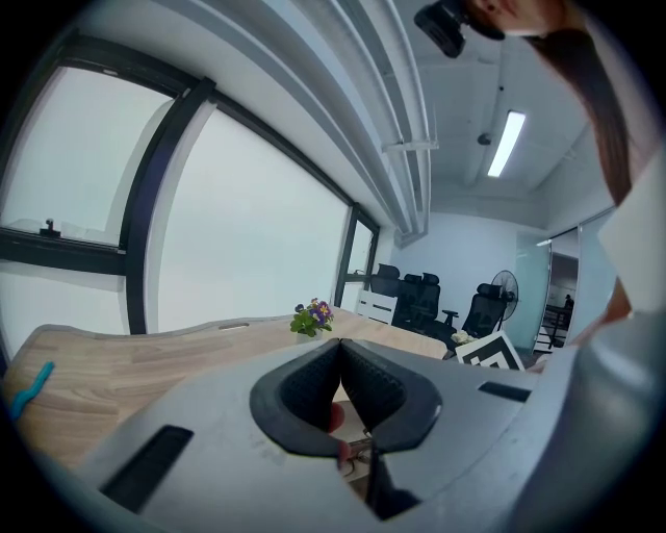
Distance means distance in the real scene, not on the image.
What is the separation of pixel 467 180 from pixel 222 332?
13.606 feet

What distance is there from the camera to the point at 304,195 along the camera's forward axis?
1181mm

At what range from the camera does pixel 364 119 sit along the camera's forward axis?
0.816m

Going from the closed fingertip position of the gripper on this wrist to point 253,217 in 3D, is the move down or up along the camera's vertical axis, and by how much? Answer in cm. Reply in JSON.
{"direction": "up", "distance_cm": 34.6}

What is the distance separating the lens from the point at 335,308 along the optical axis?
1044 mm

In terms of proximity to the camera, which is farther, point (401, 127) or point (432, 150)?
point (432, 150)

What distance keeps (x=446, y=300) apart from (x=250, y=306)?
3.251 metres

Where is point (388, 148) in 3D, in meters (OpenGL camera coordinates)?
(0.399, 0.871, -0.984)

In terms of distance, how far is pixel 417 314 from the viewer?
1.897m

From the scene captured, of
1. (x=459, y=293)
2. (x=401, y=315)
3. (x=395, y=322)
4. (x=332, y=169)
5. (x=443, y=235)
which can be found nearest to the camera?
(x=332, y=169)

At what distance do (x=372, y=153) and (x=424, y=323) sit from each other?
2138 millimetres

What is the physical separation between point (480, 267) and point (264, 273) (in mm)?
3538

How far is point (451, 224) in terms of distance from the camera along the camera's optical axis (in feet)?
8.973

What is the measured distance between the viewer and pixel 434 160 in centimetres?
238.4

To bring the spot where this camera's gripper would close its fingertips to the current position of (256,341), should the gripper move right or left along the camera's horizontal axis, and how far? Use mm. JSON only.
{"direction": "left", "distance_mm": 269}

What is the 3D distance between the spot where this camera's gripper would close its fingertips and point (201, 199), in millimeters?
925

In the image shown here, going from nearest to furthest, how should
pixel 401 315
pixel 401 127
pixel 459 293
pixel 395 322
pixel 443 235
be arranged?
1. pixel 401 127
2. pixel 395 322
3. pixel 401 315
4. pixel 459 293
5. pixel 443 235

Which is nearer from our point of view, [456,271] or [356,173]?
[356,173]

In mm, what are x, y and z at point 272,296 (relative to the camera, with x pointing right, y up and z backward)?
(-470, -235, -1108)

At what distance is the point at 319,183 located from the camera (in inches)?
51.16

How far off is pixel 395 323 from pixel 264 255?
1.816 m

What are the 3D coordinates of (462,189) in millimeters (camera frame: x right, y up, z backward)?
(2726, 1603, -2635)

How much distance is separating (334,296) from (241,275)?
1067 mm

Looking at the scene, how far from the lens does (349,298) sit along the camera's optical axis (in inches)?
81.69

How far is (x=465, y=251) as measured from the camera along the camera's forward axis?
255.5 cm

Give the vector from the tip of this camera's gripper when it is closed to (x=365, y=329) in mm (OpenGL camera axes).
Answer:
(148, -280, -654)
